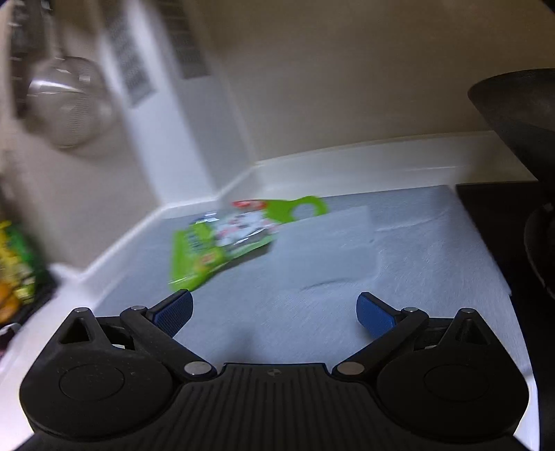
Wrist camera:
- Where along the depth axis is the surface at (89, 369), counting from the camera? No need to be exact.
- Roughly 5 centimetres
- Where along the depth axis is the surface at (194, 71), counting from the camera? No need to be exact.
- Roughly 36 centimetres
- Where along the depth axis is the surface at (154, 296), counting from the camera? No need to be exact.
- Roughly 28 centimetres
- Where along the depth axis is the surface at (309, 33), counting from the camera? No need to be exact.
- Roughly 32 centimetres
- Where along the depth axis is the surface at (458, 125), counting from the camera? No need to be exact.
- Roughly 31 centimetres
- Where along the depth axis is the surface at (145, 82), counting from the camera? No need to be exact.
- Roughly 33 centimetres
